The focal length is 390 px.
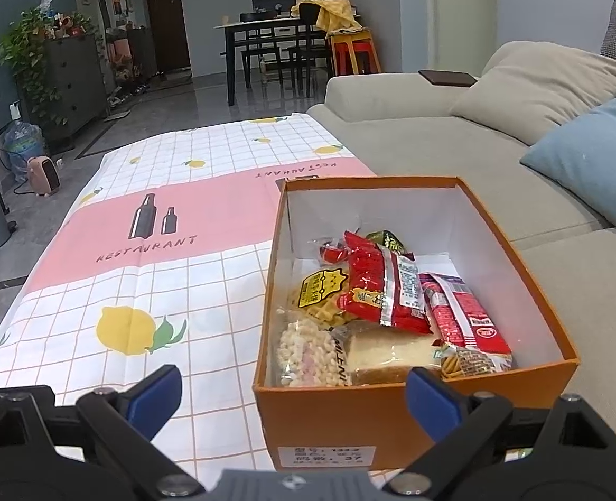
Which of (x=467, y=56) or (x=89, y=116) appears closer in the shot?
(x=467, y=56)

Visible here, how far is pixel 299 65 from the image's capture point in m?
3.62

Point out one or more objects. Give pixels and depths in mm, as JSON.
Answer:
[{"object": "box", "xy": [354, 418], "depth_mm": 227}]

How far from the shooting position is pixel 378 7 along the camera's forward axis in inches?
101.19

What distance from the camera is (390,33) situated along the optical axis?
2506 millimetres

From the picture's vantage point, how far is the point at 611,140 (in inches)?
21.92

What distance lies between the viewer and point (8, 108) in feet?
6.91

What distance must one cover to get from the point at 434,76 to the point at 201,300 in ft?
3.91

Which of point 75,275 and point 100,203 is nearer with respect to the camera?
point 75,275

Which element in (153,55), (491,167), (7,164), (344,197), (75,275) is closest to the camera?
(344,197)

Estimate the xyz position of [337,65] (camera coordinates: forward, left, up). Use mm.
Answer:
(2804, -232, 1428)

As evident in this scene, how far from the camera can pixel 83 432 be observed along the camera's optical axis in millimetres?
74

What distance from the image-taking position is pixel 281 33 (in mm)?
3738

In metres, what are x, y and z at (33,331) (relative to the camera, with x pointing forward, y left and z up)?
(0.420, 0.361, -0.101)

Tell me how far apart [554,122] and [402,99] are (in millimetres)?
505

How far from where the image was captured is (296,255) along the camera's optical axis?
0.51 m

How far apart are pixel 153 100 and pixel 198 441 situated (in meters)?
4.42

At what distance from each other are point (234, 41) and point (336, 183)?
11.241 feet
